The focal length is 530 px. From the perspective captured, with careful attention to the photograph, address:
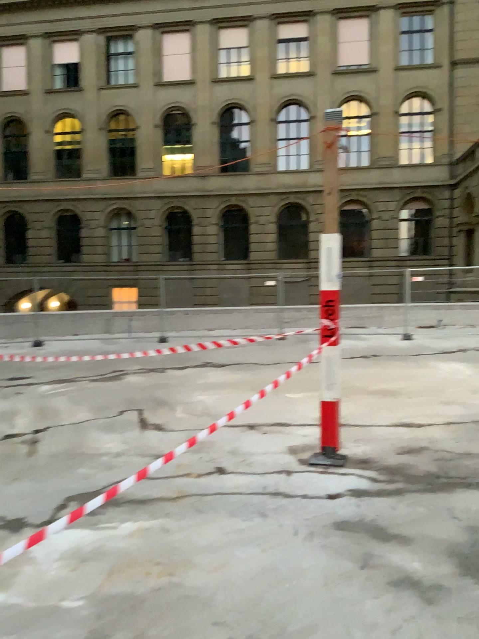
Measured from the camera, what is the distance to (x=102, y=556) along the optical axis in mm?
3127

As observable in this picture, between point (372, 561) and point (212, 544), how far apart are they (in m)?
0.94

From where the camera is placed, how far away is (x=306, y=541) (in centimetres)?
318

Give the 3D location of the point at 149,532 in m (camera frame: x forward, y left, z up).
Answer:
(3.42, 0.57, -1.41)

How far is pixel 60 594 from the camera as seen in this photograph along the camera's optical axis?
275 cm

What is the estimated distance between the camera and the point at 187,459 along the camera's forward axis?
4770mm

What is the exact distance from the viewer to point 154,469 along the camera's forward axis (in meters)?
4.56

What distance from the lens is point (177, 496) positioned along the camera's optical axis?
3975 millimetres

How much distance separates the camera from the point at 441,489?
394 cm

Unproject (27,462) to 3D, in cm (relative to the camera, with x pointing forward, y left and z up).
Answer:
(472, 188, -133)

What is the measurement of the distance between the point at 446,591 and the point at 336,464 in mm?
1894

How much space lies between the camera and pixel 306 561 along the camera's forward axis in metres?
2.95

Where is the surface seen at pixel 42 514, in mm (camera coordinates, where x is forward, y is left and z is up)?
(3744, 1384, -1423)

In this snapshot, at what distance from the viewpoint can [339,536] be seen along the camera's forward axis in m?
3.23
